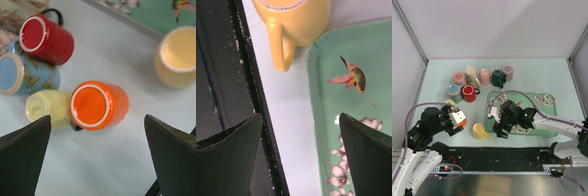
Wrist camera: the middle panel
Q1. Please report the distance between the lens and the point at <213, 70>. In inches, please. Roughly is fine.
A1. That's 10 inches.

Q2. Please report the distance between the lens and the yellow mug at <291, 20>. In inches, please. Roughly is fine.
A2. That's 5 inches.

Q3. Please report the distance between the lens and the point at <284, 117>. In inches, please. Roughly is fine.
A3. That's 10 inches.

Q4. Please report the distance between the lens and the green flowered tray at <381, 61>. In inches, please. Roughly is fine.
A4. That's 8 inches.

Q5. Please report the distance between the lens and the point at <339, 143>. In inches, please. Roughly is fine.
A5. That's 9 inches.

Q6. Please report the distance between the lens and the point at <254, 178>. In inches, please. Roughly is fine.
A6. That's 11 inches.

